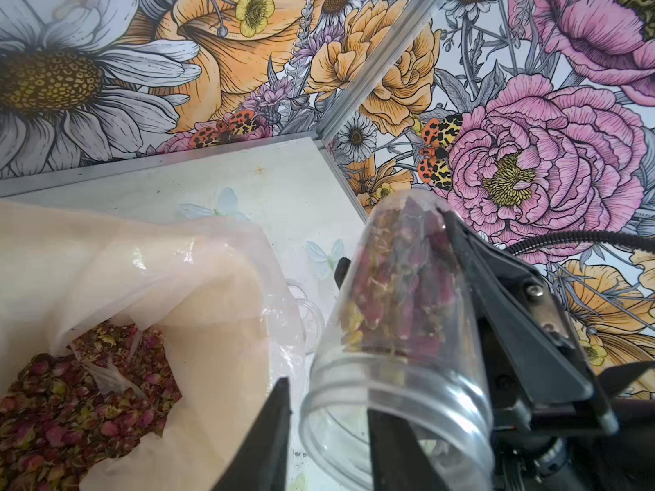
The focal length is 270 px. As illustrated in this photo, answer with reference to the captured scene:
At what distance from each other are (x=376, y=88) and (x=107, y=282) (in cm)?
66.4

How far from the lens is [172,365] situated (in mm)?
312

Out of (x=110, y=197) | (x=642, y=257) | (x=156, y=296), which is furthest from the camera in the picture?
(x=642, y=257)

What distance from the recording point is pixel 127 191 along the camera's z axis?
433 millimetres

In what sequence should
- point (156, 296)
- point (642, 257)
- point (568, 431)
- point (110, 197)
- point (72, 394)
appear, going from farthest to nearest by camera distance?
point (642, 257), point (110, 197), point (72, 394), point (156, 296), point (568, 431)

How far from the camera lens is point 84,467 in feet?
0.882

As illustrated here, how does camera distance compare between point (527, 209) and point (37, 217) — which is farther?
point (527, 209)

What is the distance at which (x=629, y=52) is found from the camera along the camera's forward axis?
0.399 meters

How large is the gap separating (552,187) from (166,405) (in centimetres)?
70.1

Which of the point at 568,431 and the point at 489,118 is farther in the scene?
the point at 489,118

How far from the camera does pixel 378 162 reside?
29.03 inches

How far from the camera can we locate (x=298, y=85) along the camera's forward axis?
0.566 meters

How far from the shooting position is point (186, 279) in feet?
0.704

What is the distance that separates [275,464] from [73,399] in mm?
346

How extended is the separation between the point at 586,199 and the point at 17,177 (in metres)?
0.905

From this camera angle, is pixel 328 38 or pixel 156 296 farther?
pixel 328 38

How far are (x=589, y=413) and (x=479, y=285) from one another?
0.226 feet

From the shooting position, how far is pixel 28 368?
28.2 cm

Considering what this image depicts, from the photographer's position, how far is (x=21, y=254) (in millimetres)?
169

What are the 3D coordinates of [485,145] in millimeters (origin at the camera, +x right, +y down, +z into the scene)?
(329, -196, 563)

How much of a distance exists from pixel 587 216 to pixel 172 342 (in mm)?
698

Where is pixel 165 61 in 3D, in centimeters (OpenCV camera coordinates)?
(-21.5, -22.9, 36.3)

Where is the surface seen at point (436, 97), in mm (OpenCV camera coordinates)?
(238, -303, 590)
